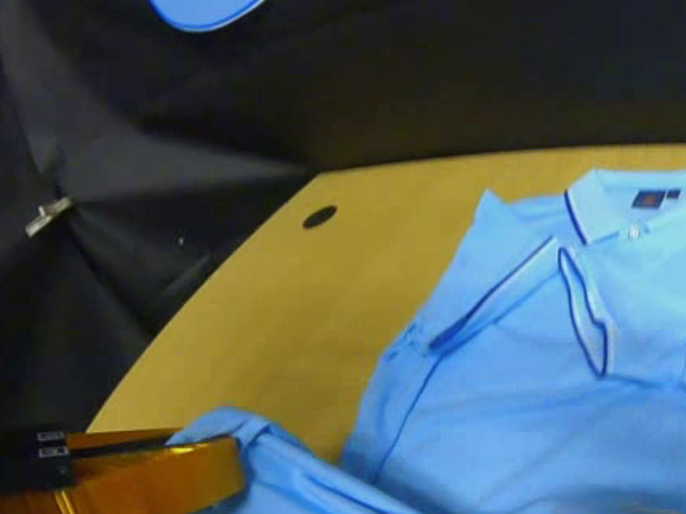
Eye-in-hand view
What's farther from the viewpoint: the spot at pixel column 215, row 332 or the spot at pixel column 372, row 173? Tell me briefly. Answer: Farther: the spot at pixel column 372, row 173
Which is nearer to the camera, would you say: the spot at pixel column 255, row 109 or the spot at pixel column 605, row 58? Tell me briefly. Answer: Should be the spot at pixel column 605, row 58.
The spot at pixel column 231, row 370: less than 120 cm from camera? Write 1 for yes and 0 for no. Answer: 1
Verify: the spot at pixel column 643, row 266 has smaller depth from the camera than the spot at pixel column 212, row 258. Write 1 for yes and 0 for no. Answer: 1
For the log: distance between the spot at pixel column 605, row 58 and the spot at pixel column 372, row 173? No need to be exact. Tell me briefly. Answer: Roughly 39 cm in a straight line.
